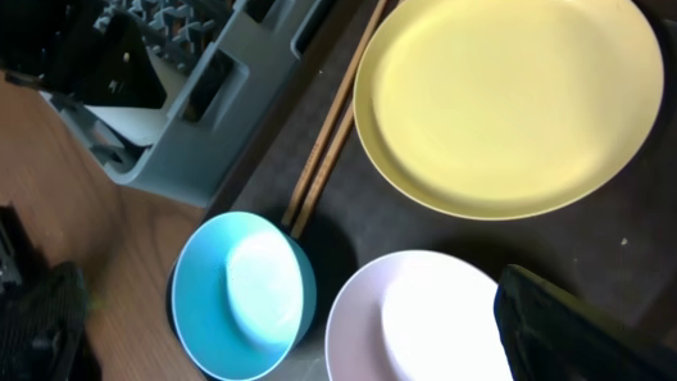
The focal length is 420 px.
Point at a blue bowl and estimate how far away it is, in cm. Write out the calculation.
Position in the image: (244, 286)
Endpoints: (183, 249), (294, 345)
Span in pixels = √((294 − 183)² + (345 − 249)²) = 147 px
Actual span ≈ 11.5 cm
Depth = focal length × actual span / span in pixels = 420 × 11.5 / 147 = 32.9 cm
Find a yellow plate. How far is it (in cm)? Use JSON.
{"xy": [509, 86], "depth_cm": 28.9}
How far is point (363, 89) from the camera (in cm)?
33.3
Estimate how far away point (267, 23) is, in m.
0.333
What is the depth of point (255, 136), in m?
0.376
